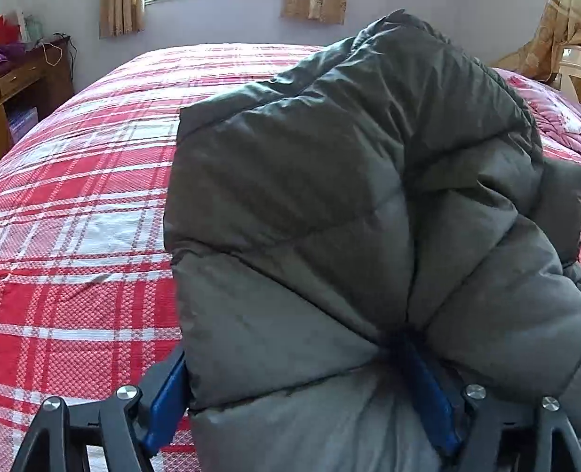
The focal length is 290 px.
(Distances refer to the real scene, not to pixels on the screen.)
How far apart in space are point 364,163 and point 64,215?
23.2cm

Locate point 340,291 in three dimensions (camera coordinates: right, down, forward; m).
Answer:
(0.017, 0.019, 0.096)

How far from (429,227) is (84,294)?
0.617 ft

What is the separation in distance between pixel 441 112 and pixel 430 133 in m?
0.010

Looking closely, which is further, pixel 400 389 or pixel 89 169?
pixel 89 169

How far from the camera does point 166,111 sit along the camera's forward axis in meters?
0.337

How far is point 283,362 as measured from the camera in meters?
0.085

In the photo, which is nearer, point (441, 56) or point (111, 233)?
point (441, 56)

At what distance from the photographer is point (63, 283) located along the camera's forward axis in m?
0.143

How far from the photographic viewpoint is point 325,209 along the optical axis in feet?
0.303

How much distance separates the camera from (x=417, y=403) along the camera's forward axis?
0.079 meters

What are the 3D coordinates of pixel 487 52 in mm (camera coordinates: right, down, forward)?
(1297, -1265, 1298)

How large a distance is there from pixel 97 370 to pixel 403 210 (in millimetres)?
160

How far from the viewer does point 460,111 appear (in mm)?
93

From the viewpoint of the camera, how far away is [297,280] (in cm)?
9.4

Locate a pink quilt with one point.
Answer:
(564, 119)

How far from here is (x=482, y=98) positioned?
0.304 ft

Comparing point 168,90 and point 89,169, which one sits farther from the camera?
point 168,90

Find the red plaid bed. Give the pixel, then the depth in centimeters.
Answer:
(59,223), 17.8 centimeters
